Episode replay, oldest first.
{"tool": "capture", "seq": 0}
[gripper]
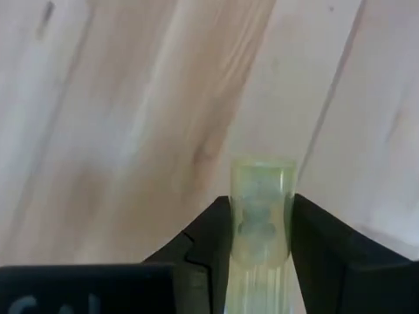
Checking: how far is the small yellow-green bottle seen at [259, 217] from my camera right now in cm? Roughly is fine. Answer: Close to 10cm.
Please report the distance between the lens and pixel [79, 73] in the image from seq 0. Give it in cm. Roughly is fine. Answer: That's 13cm.
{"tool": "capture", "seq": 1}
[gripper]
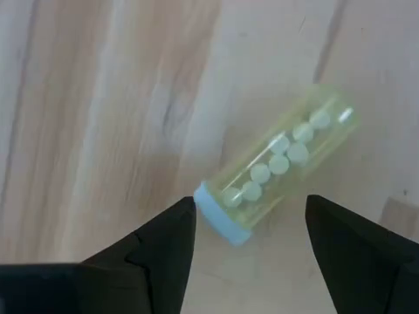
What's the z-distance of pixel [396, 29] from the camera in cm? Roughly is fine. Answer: It's 10cm away.
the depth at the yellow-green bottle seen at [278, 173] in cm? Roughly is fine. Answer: That's 11cm.
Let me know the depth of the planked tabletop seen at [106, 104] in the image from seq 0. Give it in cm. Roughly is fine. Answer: 13cm from the camera.
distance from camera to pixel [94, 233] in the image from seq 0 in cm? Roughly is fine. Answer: Roughly 14cm.
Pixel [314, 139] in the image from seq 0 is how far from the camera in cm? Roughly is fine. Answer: Estimated at 14cm.
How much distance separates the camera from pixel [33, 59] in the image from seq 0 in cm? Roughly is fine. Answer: Close to 13cm.
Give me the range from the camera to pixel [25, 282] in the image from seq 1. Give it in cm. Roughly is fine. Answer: Close to 4cm.
